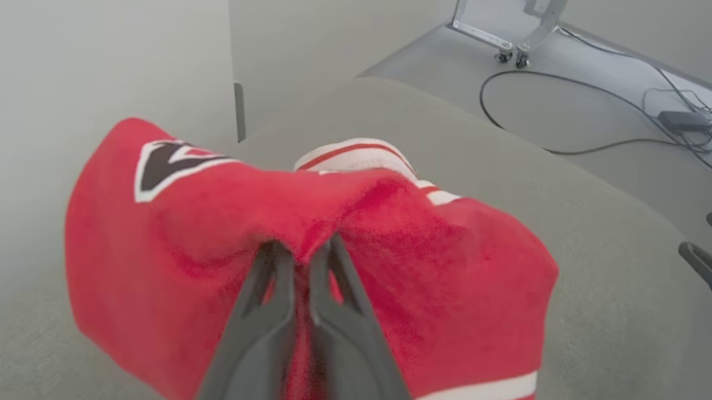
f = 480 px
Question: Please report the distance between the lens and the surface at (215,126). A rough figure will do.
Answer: 78 cm

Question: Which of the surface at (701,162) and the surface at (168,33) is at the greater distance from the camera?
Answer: the surface at (701,162)

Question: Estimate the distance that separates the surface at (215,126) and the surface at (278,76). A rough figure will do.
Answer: 23 cm

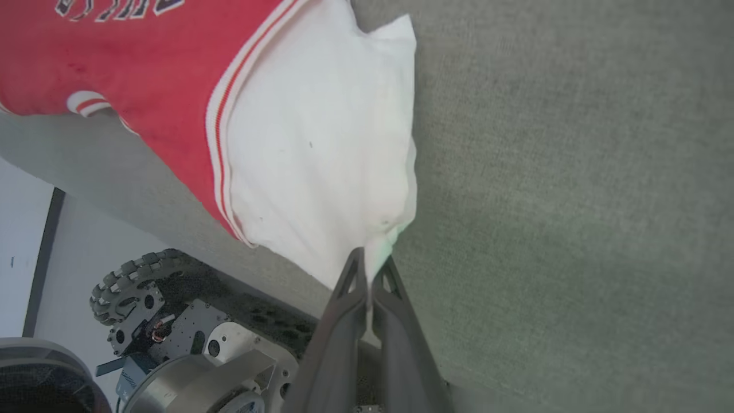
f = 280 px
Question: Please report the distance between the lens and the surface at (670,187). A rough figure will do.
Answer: 12 cm

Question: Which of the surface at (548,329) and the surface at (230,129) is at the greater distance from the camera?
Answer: the surface at (230,129)

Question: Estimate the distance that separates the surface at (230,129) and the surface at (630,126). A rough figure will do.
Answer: 22 cm

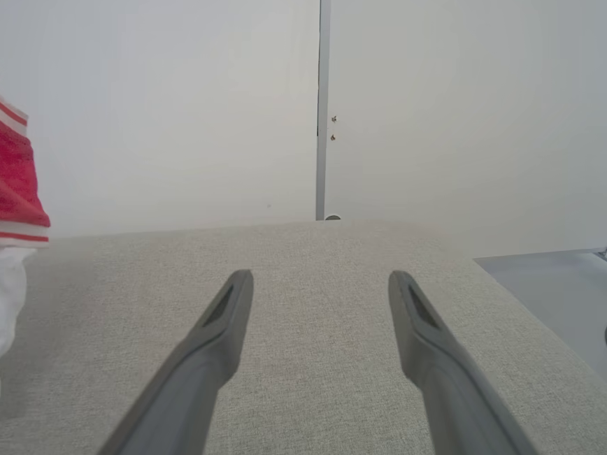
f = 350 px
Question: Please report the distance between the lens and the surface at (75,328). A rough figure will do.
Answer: 30 cm

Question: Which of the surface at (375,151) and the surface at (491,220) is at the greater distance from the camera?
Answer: the surface at (491,220)

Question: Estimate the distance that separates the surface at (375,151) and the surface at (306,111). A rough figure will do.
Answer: 20 cm

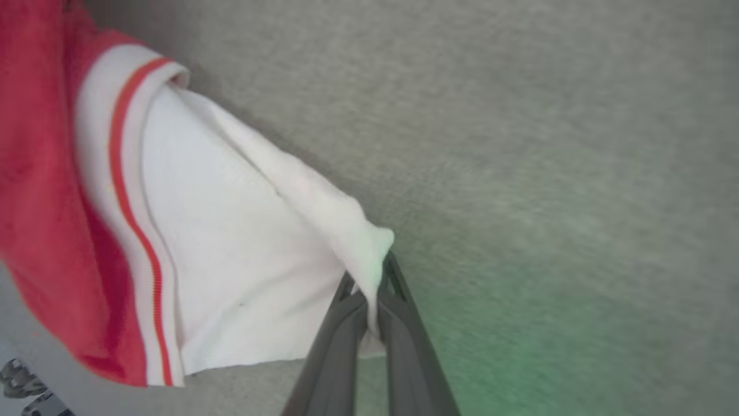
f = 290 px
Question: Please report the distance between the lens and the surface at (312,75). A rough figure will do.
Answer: 11 cm

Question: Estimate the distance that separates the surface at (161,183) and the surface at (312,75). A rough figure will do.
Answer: 7 cm

